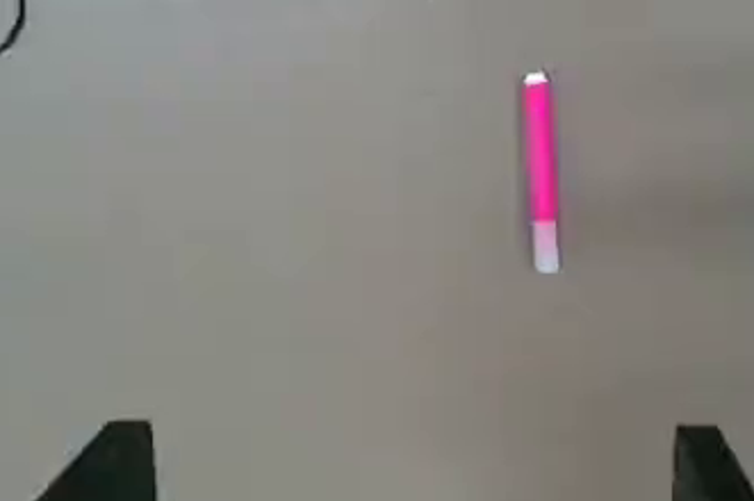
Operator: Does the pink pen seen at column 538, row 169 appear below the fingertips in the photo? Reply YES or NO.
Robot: NO
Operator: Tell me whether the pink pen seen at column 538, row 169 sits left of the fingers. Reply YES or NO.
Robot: NO
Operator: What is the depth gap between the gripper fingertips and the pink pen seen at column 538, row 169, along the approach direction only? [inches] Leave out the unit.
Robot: 17.0
